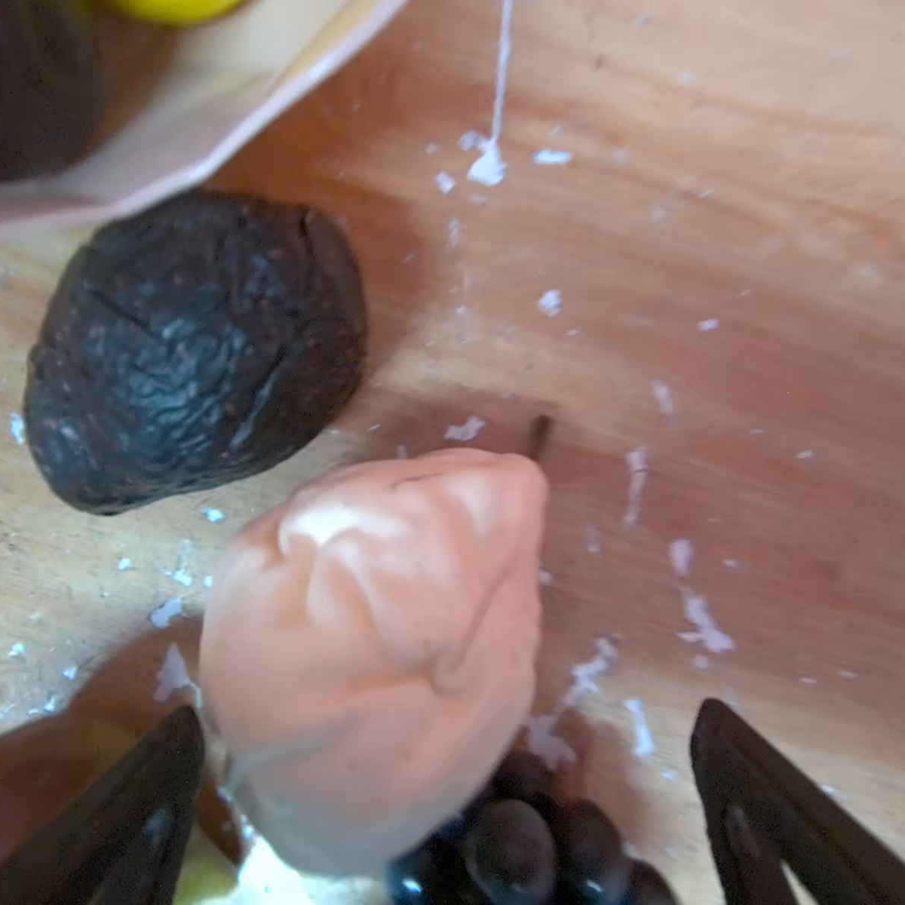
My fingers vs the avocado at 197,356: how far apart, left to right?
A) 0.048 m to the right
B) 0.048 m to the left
B)
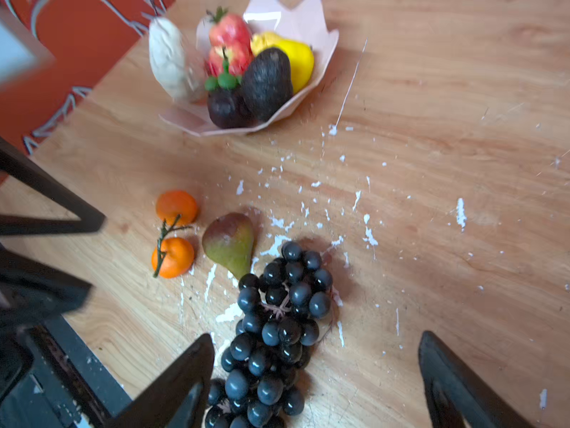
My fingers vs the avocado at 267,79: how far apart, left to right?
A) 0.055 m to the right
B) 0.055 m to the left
B)
